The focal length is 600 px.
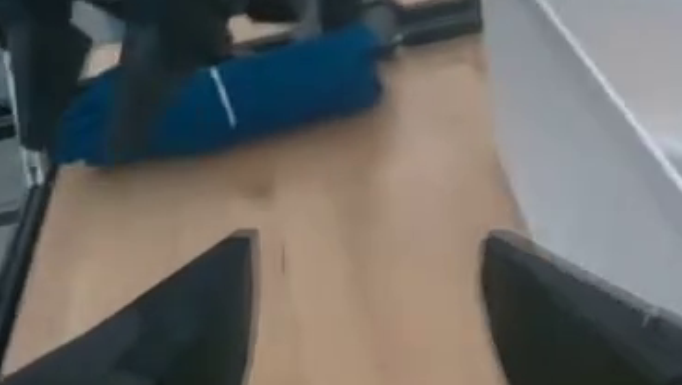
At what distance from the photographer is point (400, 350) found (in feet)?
1.383

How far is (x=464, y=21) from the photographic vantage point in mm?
734

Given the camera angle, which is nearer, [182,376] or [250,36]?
[182,376]

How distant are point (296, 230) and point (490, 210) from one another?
16.7 cm

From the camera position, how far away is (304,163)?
0.592m

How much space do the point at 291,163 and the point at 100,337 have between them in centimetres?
53.0

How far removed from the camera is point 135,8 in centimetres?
25.7

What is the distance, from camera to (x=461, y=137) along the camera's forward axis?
23.18 inches

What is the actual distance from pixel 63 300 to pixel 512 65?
15.93 inches

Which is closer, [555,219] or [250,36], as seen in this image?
[555,219]

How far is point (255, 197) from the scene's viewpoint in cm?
56.3

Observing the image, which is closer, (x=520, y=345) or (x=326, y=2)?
(x=520, y=345)

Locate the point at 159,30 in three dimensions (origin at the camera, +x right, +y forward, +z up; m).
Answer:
(-0.081, 0.259, 0.072)

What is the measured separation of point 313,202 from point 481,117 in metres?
0.198

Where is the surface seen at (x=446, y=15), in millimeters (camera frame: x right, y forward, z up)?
(131, 747, 222)

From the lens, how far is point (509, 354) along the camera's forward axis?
0.098 meters

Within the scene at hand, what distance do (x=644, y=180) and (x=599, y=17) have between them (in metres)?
0.330

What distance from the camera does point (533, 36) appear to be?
347 millimetres

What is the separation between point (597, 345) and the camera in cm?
7.2

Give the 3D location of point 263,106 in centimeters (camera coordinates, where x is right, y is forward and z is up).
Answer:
(-7.8, 59.1, 8.6)

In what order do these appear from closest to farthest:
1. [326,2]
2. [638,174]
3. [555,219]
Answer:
1. [638,174]
2. [555,219]
3. [326,2]

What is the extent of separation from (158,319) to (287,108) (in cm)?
53.5

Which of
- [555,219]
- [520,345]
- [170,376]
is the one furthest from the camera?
[555,219]
